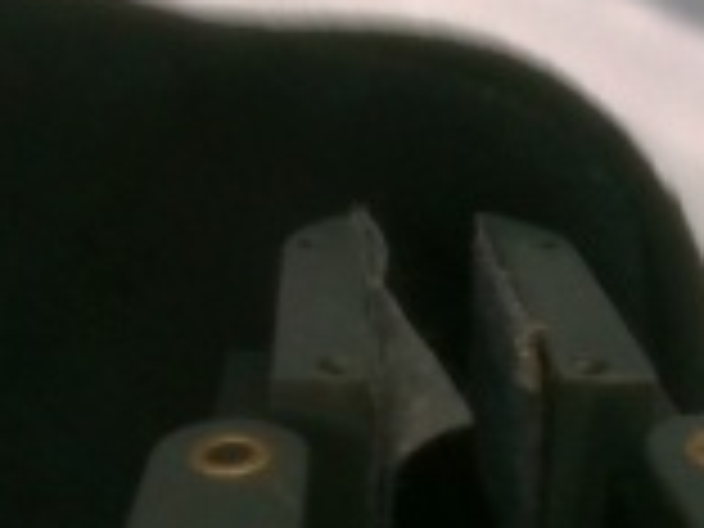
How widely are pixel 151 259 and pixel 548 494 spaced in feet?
0.203

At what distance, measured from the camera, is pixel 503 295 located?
89mm

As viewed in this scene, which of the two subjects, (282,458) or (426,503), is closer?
(282,458)

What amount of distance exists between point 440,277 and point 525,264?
21 millimetres

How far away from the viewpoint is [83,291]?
11.8 centimetres

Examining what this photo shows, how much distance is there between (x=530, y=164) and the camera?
0.117m

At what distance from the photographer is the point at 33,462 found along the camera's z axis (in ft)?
0.351

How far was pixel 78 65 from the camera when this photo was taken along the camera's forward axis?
0.138m

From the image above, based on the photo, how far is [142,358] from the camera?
4.43 inches

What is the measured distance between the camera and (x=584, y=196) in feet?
0.372

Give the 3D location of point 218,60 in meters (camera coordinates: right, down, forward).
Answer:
(-0.018, -0.028, 0.134)

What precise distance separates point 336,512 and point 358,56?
74mm

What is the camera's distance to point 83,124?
131 mm

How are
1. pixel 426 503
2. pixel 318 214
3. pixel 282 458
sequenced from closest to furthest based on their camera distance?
pixel 282 458, pixel 426 503, pixel 318 214

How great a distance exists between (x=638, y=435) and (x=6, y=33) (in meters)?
0.110

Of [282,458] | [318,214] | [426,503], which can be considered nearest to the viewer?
[282,458]

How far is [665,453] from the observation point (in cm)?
6.7

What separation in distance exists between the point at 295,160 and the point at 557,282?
0.046 metres

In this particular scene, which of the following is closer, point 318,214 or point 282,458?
point 282,458

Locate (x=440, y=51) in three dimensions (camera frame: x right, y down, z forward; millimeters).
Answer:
(12, -28, 130)

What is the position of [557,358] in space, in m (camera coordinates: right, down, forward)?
(0.015, 0.007, 0.075)

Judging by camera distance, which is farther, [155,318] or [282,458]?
[155,318]
